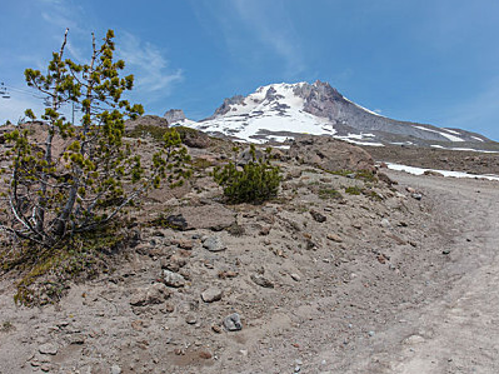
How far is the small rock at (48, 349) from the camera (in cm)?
421.9
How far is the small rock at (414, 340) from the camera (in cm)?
499.6
